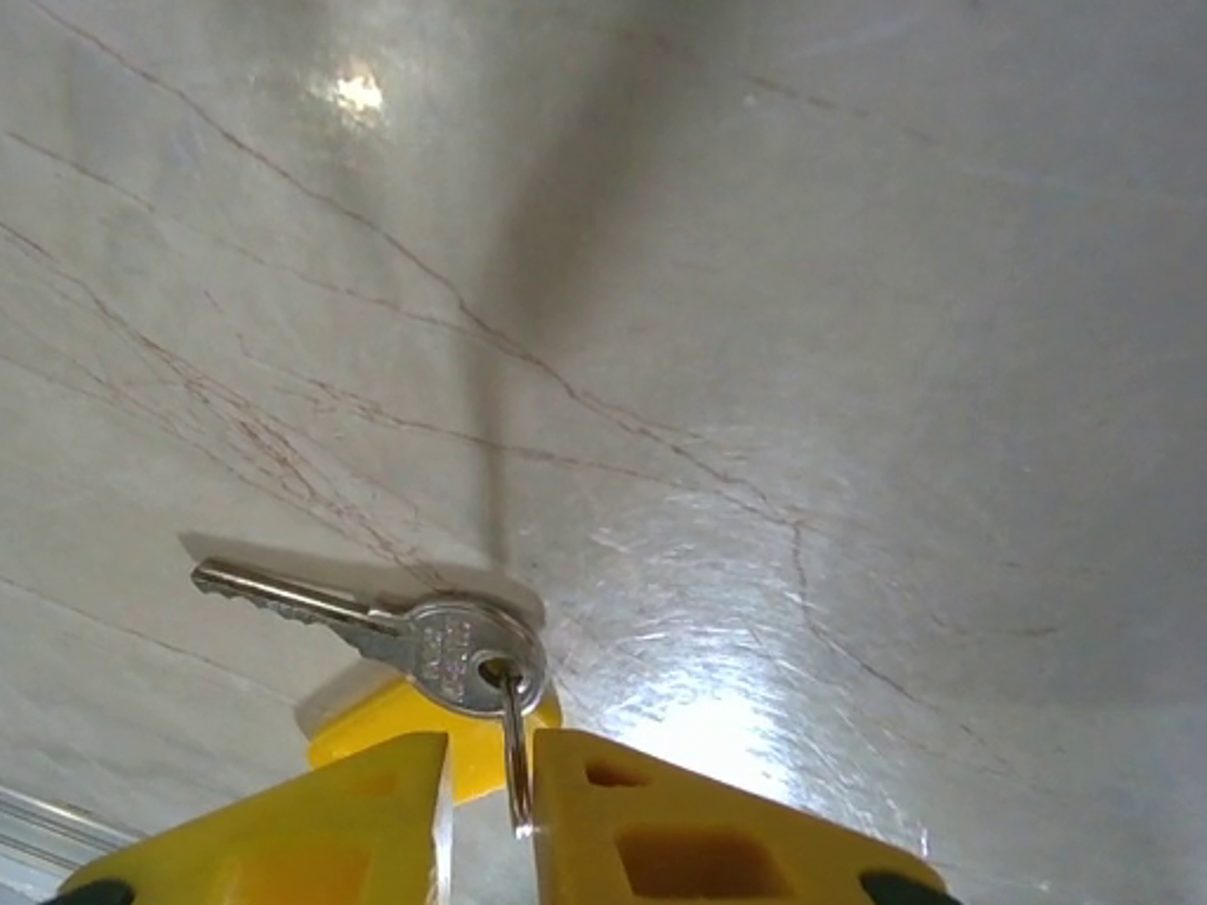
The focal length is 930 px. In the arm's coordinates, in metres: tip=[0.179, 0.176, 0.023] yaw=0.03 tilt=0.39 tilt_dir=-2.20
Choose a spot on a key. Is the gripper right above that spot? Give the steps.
Key: pixel (442, 642)
Going straight down, the gripper lands at: (517, 674)
Error right in the picture ~ -0.009 m
Error up in the picture ~ 0.003 m
Picture right, in the arm's axes = (cos(yaw), sin(yaw)) = (cos(0.03), sin(0.03)) = (1.000, 0.030)
Picture up, in the arm's axes = (-sin(yaw), cos(yaw)) = (-0.030, 1.000)
Move = error right * picture right + error up * picture up = -0.009 * (1.000, 0.030) + 0.003 * (-0.030, 1.000) = (-0.009, 0.003) m
Goal = tip + move = (0.179, 0.176) + (-0.009, 0.003) = (0.170, 0.179) m
Distance to move = sqrt((-0.009)**2 + 0.003**2) = 0.009 m
Lined up (within 0.02 m)? 0.009 < 0.02, so yes
